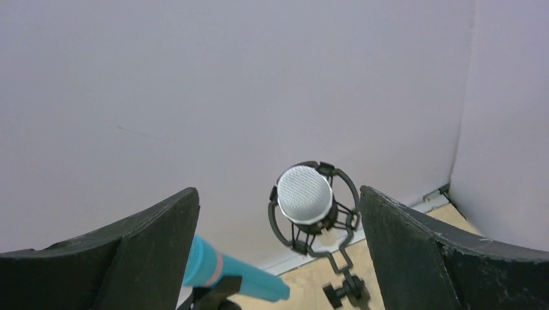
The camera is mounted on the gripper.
**Camera-wise, the surface at column 243, row 175 or the black shock mount at column 314, row 236, which is closer?**
The black shock mount at column 314, row 236

**Depth difference? the surface at column 111, row 84 vs. the surface at column 300, row 210.**
2.0 in

**How far back from the lens is the surface at column 280, row 247?**
23.3 in

